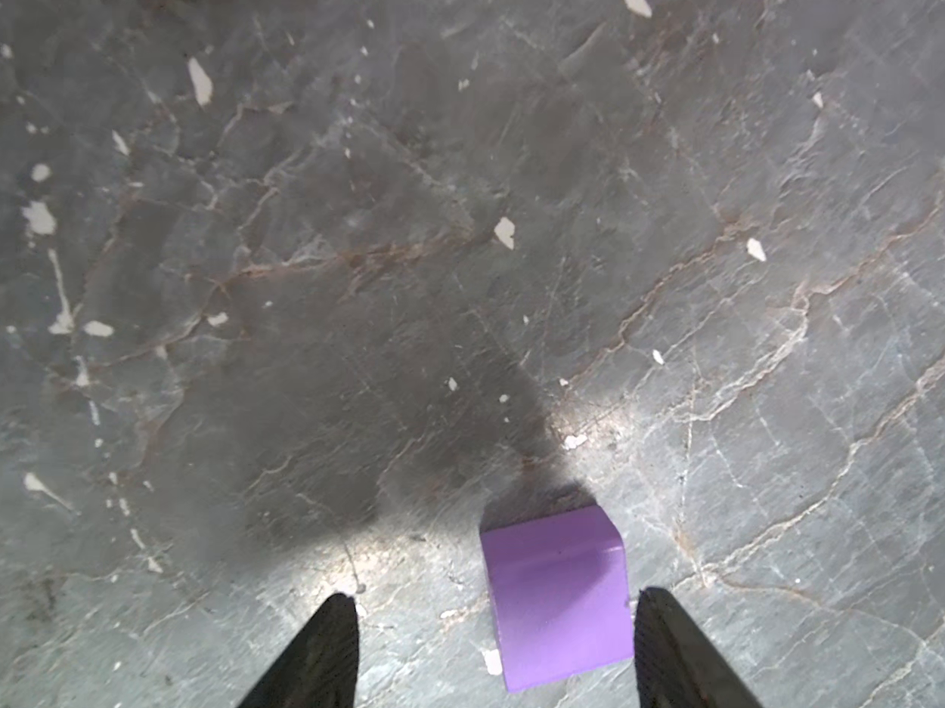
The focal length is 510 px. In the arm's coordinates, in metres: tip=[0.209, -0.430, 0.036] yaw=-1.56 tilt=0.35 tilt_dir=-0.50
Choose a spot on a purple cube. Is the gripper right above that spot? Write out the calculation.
Purple cube: pixel (559, 604)
Where the gripper would land: (483, 586)
Offset right in the image ≈ 0.016 m
Offset up in the image ≈ -0.005 m
Image right, in the arm's axes = (cos(yaw), sin(yaw)) = (cos(-1.56), sin(-1.56)) = (0.011, -1.000)
Image up, in the arm's axes = (-sin(yaw), cos(yaw)) = (1.000, 0.011)
Move = offset right × image right + offset up × image up = 0.016 × (0.011, -1.000) + (-0.005) × (1.000, 0.011) = (-0.005, -0.016) m
Target = tip + move = (0.209, -0.430) + (-0.005, -0.016) = (0.204, -0.446) m
Distance to move = √((-0.005)² + (-0.016)²) = 0.017 m
Lined up (within 0.02 m)? 0.017 < 0.02, so yes
